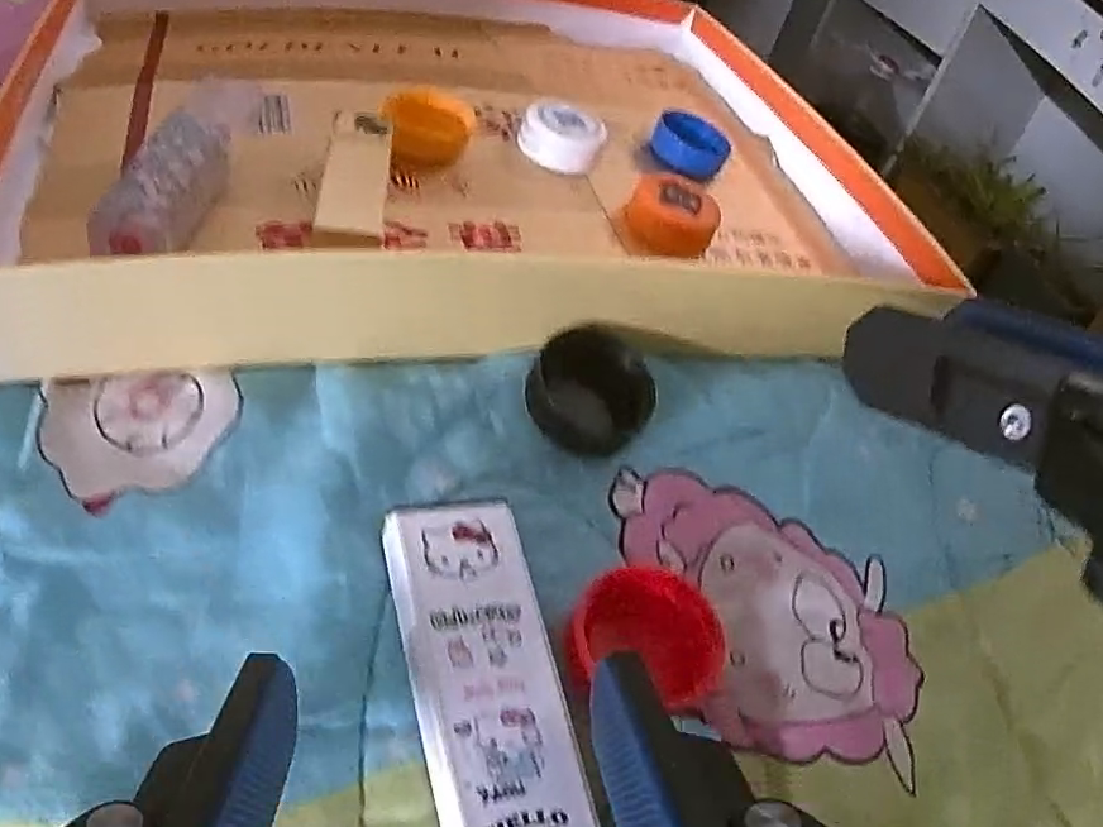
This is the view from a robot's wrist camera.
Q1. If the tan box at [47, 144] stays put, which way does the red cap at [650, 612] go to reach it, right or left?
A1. left

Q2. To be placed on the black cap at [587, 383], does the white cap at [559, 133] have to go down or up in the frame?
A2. down

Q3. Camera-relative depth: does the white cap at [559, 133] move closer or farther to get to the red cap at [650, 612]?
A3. closer

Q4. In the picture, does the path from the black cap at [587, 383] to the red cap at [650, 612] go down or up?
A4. down

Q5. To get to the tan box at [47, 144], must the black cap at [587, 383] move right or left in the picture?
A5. left

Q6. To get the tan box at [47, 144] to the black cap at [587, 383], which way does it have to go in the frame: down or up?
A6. down

